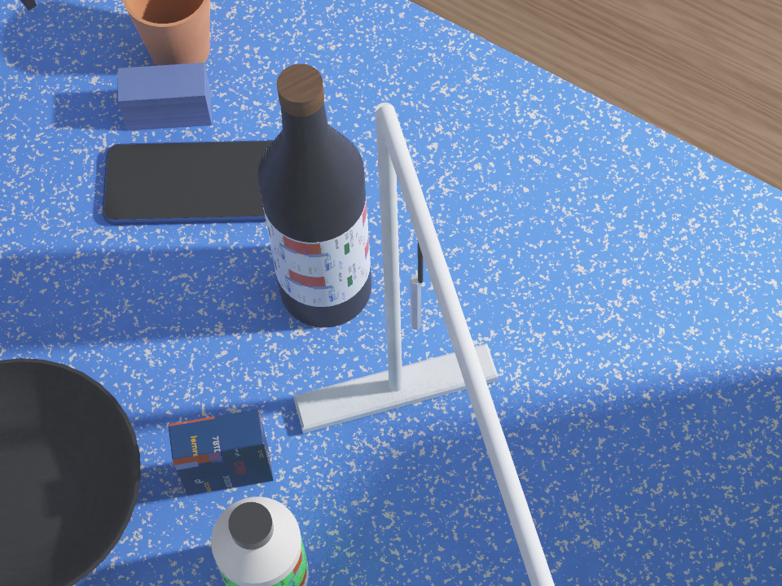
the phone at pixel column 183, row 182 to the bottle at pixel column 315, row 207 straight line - 0.8ft
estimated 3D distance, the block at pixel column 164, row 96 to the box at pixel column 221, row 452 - 1.1ft
